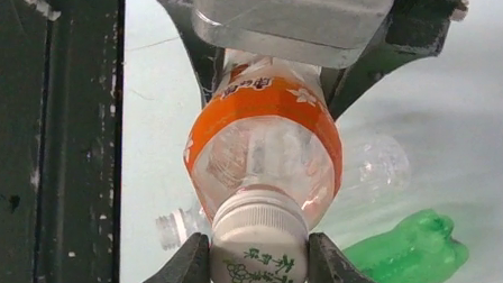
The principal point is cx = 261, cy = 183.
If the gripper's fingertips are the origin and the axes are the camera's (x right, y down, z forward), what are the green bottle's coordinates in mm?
(119, 42, 233)
